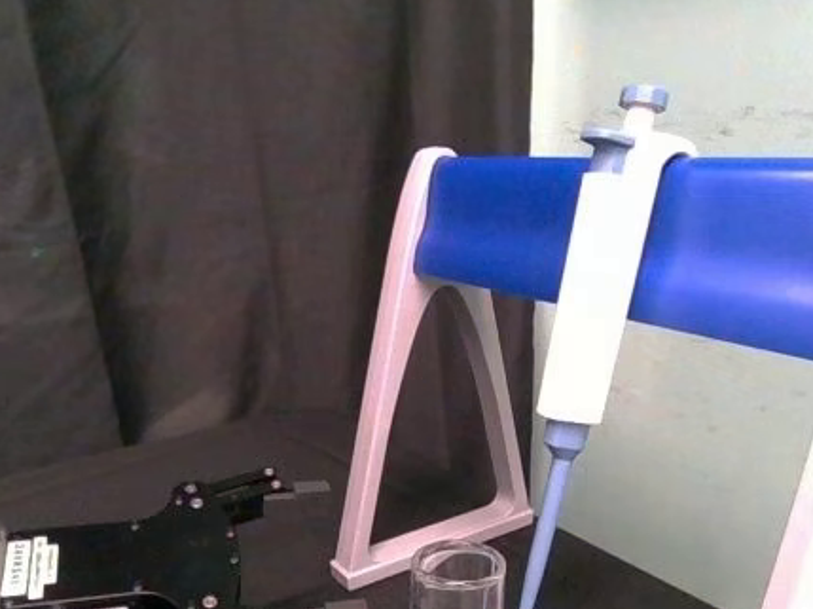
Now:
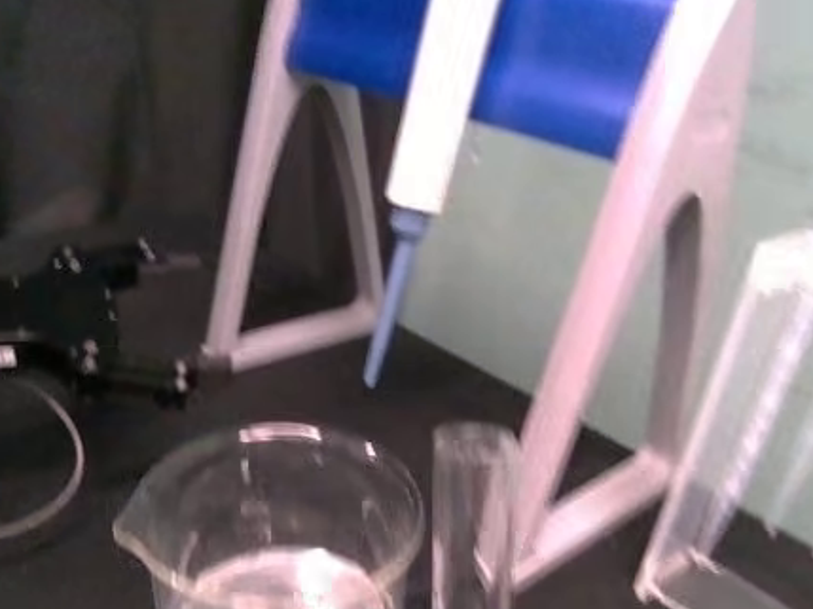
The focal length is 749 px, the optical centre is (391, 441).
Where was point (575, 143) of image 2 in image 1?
[770, 343]
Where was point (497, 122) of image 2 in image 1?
[664, 324]
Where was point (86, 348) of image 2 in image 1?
[204, 604]
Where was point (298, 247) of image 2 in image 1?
[427, 430]
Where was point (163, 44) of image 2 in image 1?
[293, 252]
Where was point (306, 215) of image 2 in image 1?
[434, 398]
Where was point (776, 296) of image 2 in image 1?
out of view
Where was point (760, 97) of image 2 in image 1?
out of view
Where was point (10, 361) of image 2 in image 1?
out of view
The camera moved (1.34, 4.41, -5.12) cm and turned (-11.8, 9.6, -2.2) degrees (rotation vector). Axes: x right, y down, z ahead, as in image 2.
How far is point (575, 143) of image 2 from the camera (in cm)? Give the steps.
In image 1: (770, 343)
Lens distortion: small
With the camera's turn undone = (770, 343) rotated by (11.8, -9.6, 2.2) degrees = (643, 204)
Parallax in x = 643 - 575 = 68 px
Pixels from centre = 643 - 391 = 252 px
Depth = (focal length * move right - pixels from centre * move ahead) / parallax = (749 * 1.34 - 252 * (-5.12)) / 68 = (1003.66 - (-1290.24)) / 68 = 2293.9 / 68 = 33.7 cm
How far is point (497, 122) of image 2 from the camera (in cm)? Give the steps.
In image 1: (664, 324)
Lens distortion: small
With the camera's turn undone = (664, 324) rotated by (11.8, -9.6, 2.2) degrees = (546, 176)
Parallax in y = 176 - 122 = 54 px
Pixels from centre = 176 - 441 = -265 px
Depth = (focal length * move down - pixels from centre * move ahead) / parallax = (749 * 4.41 - (-265) * (-5.12)) / 54 = (3303.09 - 1356.8) / 54 = 1946.29 / 54 = 36.0 cm
